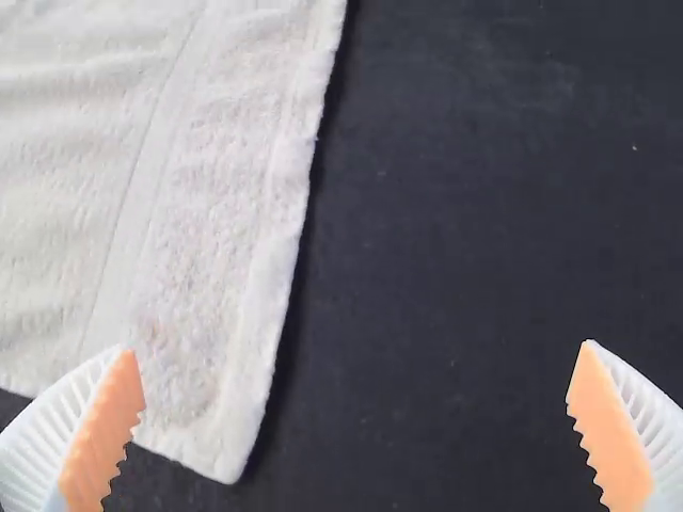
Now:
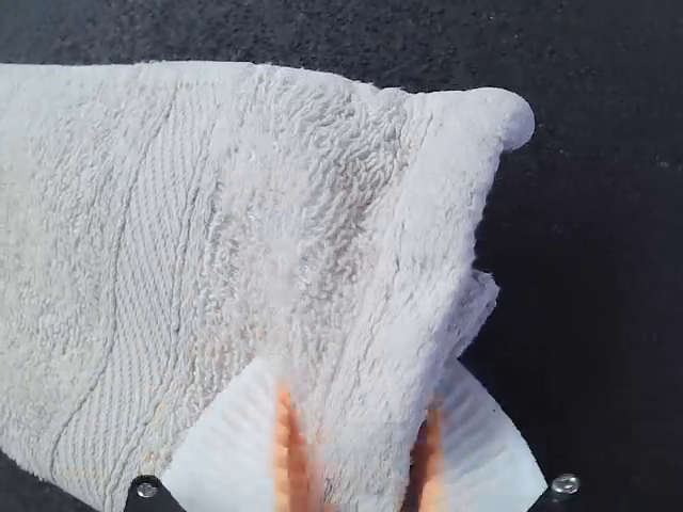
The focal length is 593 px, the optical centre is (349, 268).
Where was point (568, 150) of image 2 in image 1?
[335, 179]
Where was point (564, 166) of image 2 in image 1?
[333, 187]
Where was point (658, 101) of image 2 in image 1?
[392, 144]
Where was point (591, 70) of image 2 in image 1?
[352, 134]
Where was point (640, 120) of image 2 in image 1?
[380, 156]
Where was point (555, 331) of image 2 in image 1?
[331, 269]
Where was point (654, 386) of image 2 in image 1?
[394, 292]
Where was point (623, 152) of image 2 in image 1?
[368, 175]
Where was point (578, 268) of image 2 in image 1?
[342, 237]
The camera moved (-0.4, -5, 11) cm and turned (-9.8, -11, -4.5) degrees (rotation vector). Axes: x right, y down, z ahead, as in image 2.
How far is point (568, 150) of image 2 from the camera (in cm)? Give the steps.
Same point in image 1: (335, 179)
Lens distortion: too large to triangulate
Estimated depth ≈ 11.9 cm
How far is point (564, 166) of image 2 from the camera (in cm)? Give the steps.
Same point in image 1: (333, 187)
Lens distortion: too large to triangulate
Estimated depth ≈ 11.9 cm
